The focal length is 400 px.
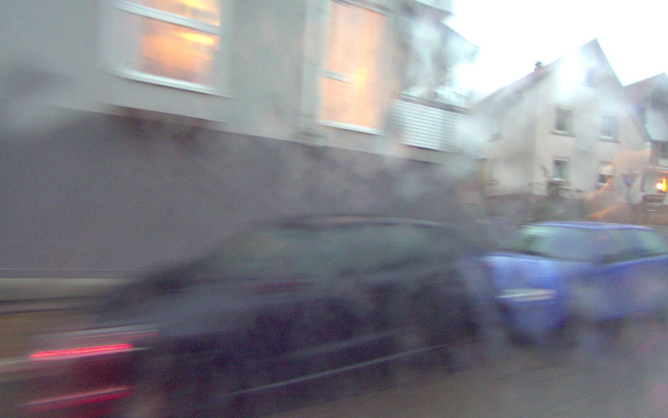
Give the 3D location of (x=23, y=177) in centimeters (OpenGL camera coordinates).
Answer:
(-441, 42, -585)

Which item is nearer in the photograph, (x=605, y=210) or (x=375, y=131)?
(x=375, y=131)

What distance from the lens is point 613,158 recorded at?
21719 millimetres

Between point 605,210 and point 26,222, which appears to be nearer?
point 26,222

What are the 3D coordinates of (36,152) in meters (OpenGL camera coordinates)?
(-4.29, 0.78, -5.94)

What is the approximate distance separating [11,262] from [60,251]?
0.58 meters

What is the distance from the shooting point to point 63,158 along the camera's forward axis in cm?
605

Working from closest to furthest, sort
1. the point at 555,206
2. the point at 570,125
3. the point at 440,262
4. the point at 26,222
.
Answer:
1. the point at 440,262
2. the point at 26,222
3. the point at 555,206
4. the point at 570,125

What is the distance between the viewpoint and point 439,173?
8841mm

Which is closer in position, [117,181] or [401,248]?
[401,248]

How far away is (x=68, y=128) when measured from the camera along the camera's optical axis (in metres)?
6.06

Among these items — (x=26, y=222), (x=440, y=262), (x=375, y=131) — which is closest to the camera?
(x=440, y=262)

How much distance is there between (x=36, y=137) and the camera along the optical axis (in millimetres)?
5903

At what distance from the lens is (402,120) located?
27.6ft

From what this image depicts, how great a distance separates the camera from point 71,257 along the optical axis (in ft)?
20.0

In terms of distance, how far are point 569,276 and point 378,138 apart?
445 centimetres

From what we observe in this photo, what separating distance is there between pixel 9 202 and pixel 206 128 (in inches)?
114

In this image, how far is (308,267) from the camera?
3.08 metres

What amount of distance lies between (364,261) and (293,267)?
0.68 meters

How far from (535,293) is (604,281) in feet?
4.09

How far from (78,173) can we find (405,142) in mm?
5867

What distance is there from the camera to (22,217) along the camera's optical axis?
19.3 feet

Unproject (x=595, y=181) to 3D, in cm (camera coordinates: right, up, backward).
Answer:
(1456, 144, -2153)
